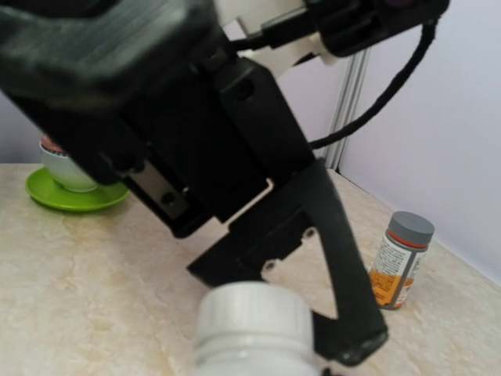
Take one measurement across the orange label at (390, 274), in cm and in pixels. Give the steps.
Physical size ~ 5.1 cm
Edge pixels: (372, 267), (412, 283)
Size in the image = sqrt((412 - 372)**2 + (283 - 267)**2) = 43 px
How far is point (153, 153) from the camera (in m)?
0.144
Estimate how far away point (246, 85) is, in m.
0.138
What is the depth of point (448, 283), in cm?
53.5
